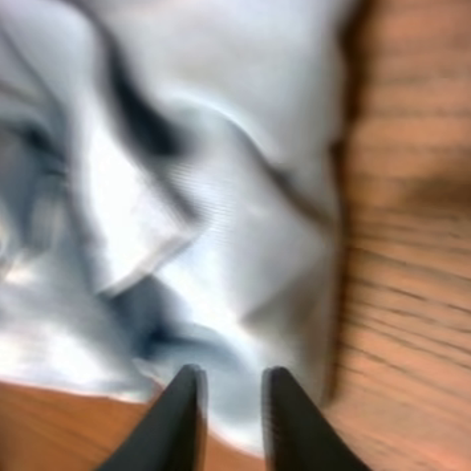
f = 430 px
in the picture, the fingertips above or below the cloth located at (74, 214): Below
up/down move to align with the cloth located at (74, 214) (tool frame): Up 2.3 cm
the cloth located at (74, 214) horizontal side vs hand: Left
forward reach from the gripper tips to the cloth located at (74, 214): 4.3 cm
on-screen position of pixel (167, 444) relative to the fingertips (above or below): Below
